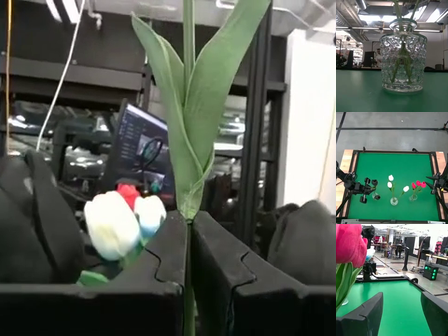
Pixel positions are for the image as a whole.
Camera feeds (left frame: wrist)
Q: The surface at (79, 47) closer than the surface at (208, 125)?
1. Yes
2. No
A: 2
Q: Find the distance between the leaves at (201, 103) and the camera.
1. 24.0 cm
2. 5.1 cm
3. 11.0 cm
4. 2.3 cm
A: 3
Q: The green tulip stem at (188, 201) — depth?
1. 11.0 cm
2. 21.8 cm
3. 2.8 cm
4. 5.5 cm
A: 1
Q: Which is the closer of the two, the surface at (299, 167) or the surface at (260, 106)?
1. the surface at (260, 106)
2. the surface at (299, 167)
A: 1
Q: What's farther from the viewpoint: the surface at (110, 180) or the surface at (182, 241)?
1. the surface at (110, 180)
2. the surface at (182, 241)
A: 1
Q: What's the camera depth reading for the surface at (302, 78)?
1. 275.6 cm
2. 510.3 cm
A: 1
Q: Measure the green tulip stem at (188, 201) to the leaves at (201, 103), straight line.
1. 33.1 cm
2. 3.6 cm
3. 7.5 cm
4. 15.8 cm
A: 2
